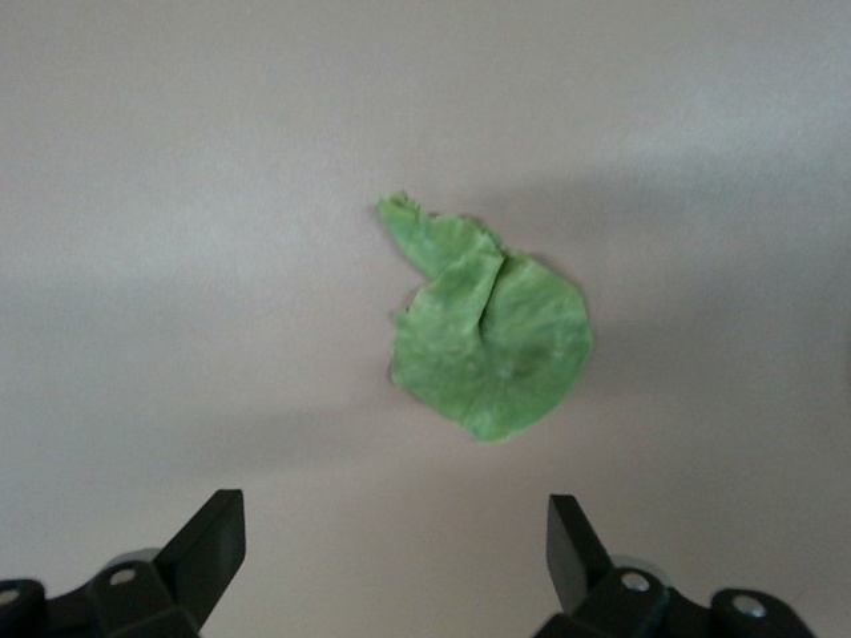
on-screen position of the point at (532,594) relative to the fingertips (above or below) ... below
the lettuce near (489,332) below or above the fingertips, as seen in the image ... above
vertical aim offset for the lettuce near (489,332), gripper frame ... up by 2 in
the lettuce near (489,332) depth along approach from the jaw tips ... 5 in
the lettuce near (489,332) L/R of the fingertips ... right
